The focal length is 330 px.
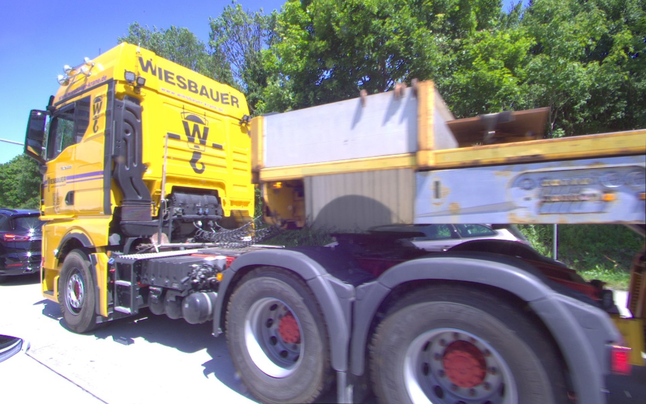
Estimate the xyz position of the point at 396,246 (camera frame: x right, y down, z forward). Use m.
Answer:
(0.78, 0.40, 3.55)

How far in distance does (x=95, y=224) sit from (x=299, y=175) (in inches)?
123

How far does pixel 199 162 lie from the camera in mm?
4978

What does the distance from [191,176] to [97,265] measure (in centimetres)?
162

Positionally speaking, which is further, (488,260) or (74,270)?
(74,270)

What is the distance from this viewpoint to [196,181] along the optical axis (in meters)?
5.00

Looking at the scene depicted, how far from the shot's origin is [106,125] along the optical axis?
4.00 metres

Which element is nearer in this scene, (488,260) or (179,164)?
(488,260)

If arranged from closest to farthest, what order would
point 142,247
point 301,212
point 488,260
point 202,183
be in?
point 301,212 → point 488,260 → point 142,247 → point 202,183

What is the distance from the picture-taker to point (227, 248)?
4517 millimetres

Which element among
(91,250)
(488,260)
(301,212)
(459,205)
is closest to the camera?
(459,205)

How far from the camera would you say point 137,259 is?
3642 mm

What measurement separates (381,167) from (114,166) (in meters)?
3.58

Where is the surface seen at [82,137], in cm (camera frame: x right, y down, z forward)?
(-316, -89, 433)

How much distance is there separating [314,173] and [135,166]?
9.70 feet

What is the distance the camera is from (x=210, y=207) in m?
5.03

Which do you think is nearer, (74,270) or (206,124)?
(74,270)

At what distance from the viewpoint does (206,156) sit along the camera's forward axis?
5.09m

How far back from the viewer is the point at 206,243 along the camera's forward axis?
564 centimetres

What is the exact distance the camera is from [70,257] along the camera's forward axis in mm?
4293

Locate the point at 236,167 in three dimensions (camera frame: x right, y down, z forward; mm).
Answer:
(-1471, -662, 5573)

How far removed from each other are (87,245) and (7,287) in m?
4.68

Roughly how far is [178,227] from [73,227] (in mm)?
1256
